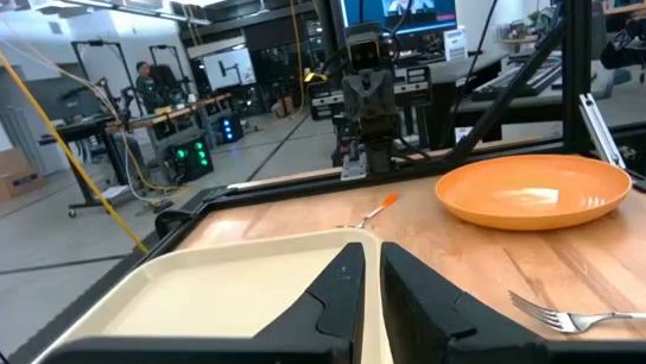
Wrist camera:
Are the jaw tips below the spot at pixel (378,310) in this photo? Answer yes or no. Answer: No.
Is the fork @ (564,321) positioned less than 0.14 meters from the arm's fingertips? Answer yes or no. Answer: No.
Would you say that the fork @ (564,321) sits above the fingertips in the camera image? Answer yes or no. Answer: No.
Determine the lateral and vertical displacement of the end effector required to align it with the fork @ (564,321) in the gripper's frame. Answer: Right: 0.185 meters; down: 0.153 meters.
